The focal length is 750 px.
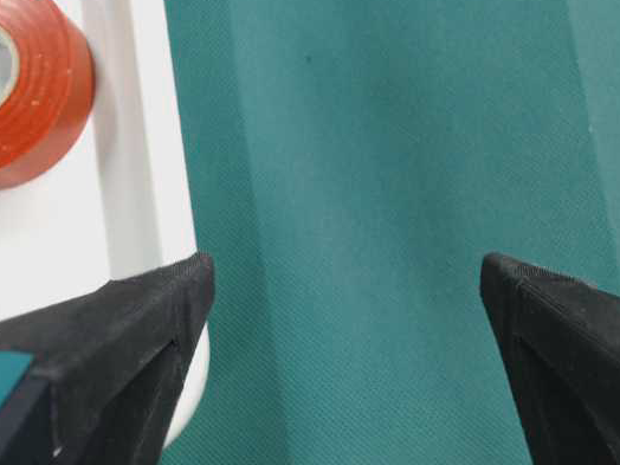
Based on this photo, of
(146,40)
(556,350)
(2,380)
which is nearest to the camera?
(2,380)

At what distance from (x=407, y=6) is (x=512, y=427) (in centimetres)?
14.4

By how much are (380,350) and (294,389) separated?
0.030m

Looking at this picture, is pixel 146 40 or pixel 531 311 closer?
pixel 531 311

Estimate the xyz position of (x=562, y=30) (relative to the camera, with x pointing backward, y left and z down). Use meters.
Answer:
(-0.251, -0.084, -0.068)

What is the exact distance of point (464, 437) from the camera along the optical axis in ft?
0.760

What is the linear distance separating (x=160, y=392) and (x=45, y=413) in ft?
0.147

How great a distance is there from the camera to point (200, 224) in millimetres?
255

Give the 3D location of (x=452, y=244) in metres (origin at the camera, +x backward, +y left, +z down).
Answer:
(-0.243, -0.046, 0.004)

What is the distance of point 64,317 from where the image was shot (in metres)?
0.118

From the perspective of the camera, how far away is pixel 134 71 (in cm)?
22.5

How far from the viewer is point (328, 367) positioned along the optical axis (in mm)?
241

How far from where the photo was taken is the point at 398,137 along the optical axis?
25.2cm

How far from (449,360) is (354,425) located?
3.6 cm

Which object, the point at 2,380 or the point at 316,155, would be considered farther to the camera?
the point at 316,155

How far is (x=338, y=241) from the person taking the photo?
0.813 feet

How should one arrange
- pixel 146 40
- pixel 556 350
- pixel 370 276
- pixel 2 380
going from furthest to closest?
pixel 370 276 > pixel 146 40 > pixel 556 350 > pixel 2 380

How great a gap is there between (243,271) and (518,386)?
127 millimetres

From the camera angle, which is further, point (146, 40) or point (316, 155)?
point (316, 155)

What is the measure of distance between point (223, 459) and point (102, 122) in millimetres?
122

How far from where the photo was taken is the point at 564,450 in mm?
124

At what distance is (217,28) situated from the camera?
267mm

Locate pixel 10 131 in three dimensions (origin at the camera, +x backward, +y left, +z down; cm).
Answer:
(-24.7, 9.8, -3.3)
